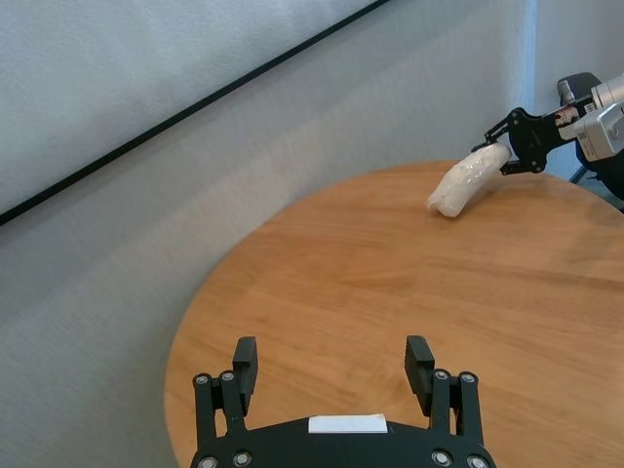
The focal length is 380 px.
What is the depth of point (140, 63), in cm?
52.1
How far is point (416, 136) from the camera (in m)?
0.939
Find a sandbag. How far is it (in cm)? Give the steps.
Pixel: (464, 182)
Edge pixels: (434, 210), (503, 145)
Apparent size = sqrt((503 - 434)**2 + (210 - 145)**2) = 95 px
Actual size ~ 12.6 cm
Distance = focal length * actual size / apparent size = 380 * 12.6 / 95 = 50.4 cm
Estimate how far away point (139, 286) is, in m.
0.623
